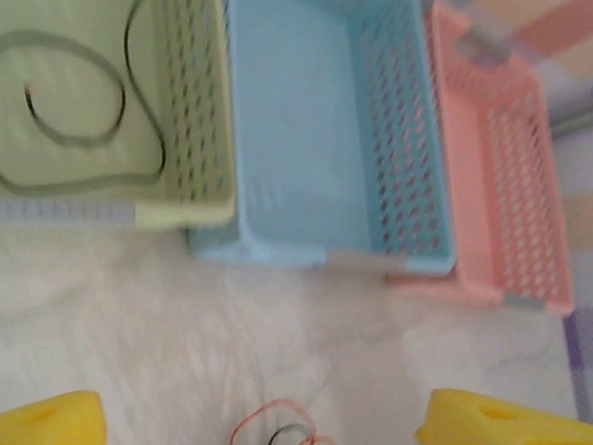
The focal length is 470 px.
**Is the point at [51, 50] further away from the camera than the green basket seen at [190, 208]? Write 1 for yes and 0 for no.**
1

